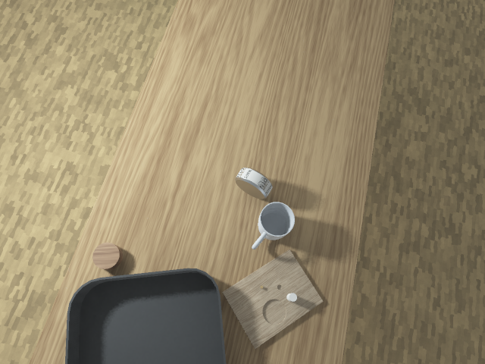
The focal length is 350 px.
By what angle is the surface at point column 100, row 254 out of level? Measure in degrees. 0°
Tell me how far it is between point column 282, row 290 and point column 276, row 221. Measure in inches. 6.2 inches
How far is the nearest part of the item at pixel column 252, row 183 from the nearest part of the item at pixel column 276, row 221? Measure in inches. 0.9 inches
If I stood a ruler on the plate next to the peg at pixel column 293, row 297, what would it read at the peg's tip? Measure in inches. 1.1 inches
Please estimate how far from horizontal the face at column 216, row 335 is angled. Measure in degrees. 0°
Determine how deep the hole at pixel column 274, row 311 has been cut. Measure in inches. 0.2 inches
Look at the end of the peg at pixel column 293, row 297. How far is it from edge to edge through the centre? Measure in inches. 0.7 inches
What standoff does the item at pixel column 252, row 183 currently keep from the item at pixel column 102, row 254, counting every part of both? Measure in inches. 11.7 inches
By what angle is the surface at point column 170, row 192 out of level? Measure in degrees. 0°
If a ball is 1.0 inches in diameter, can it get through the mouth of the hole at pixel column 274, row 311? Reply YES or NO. YES
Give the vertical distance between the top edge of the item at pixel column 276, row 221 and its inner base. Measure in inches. 3.0 inches
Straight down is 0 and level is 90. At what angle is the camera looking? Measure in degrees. 19°
